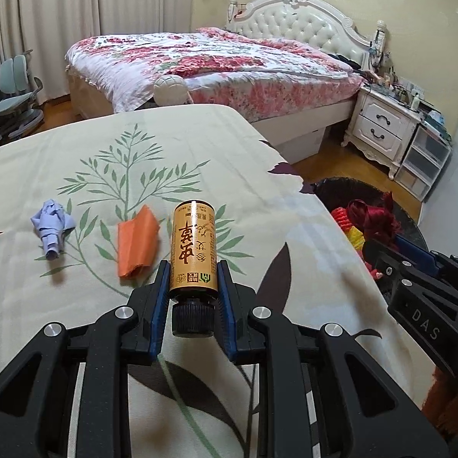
[request] The orange paper @ x=139, y=240 stays where it is. Does the lilac cloth @ x=51, y=220 need to be moved left or right to reach it?
[reply] right
[request] which direction does the lilac cloth @ x=51, y=220 need to be dragged to reach the leaf-print cloth @ x=284, y=247, right or left?
[reply] right
[request] In terms of the image's left and right, which way does the leaf-print cloth @ x=284, y=247 go to reach the golden-orange bottle?
[reply] left
[request] Does the golden-orange bottle come in wider than 5.4cm? Answer yes or no.
[reply] no
